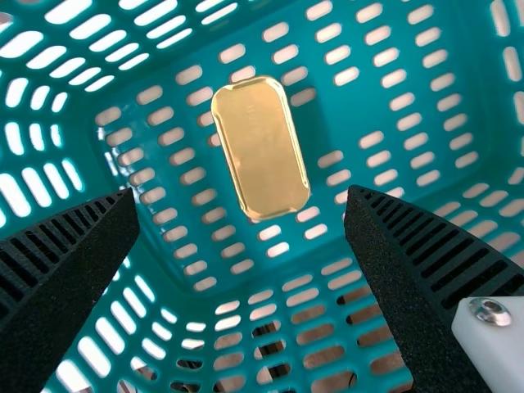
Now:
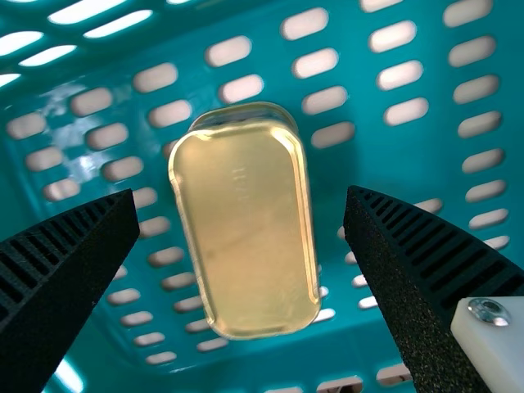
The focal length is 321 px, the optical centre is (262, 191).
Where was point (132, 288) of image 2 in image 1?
[181, 226]
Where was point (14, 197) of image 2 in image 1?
[99, 166]
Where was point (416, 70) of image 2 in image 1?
[346, 49]
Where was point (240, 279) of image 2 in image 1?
[258, 176]
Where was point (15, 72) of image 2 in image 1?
[112, 74]
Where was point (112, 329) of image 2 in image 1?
[168, 262]
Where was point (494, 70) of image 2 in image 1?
[394, 44]
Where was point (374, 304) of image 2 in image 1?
hidden
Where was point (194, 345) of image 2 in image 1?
[228, 269]
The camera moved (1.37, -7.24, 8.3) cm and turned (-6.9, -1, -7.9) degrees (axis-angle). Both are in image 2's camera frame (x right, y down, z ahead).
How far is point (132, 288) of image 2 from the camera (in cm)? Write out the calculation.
Same point in image 1: (181, 226)
Lens distortion: small
Corrected for the turn = (181, 226) rotated by (6.9, 1, 7.9) degrees = (186, 176)
Disparity in y = 176 - 288 = -112 px
Pixels from centre = 176 - 191 = -15 px
Depth = (focal length * move down - pixels from centre * move ahead) / disparity = (321 * (-7.24) - (-15) * 8.3) / (-112) = (-2324.04 - (-124.5)) / (-112) = -2199.54 / (-112) = 19.6 cm
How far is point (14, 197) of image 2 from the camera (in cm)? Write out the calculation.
Same point in image 1: (99, 166)
Lens distortion: small
Corrected for the turn = (99, 166) rotated by (6.9, 1, 7.9) degrees = (110, 105)
Disparity in x = 110 - 14 = 96 px
Pixels from centre = 110 - 262 = -152 px
Depth = (focal length * move right - pixels from centre * move ahead) / disparity = (321 * 1.37 - (-152) * 8.3) / 96 = (439.77 - (-1261.6)) / 96 = 1701.37 / 96 = 17.7 cm
